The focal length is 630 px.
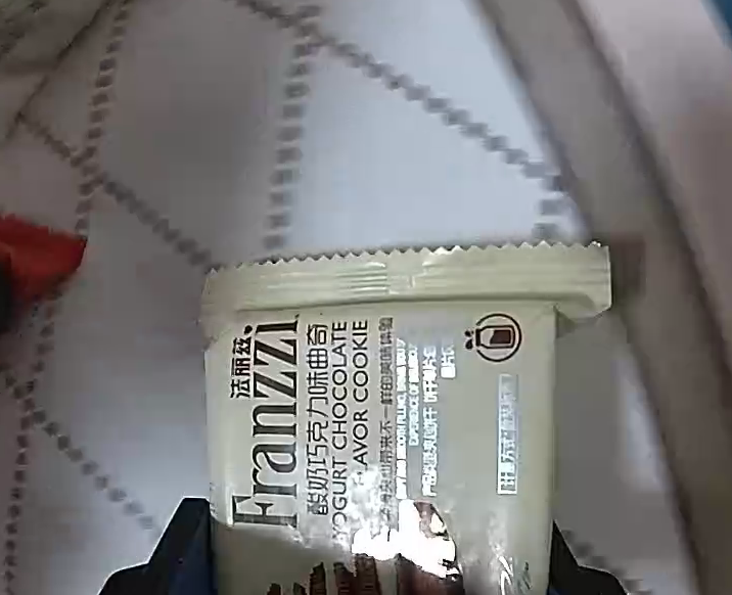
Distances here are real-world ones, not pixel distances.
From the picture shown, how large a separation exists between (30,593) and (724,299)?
182mm

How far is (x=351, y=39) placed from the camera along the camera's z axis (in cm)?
12.1

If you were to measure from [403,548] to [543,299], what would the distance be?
4.4cm

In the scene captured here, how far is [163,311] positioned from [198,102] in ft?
0.15

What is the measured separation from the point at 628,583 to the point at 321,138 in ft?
0.35

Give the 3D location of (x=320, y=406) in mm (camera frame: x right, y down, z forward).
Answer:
(-7, 17, 98)

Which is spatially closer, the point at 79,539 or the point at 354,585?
the point at 354,585

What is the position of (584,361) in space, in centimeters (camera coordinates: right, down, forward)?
(4.1, 1.2, 11.3)

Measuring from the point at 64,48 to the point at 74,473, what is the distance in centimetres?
10.9

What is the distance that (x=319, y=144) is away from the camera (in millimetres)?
124

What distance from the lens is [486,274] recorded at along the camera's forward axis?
95 mm

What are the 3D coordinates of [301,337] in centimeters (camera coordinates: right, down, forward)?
(-1.0, 0.6, 10.1)

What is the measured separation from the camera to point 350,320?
99 millimetres

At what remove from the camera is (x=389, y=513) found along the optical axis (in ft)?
0.30

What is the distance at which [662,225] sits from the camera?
0.11m

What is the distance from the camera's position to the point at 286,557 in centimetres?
9.7

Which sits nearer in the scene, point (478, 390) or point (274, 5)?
point (478, 390)

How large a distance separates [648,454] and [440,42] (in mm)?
90

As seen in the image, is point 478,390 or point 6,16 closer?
point 478,390

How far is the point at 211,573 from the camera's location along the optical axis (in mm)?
103

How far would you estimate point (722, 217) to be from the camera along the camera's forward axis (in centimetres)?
10.7
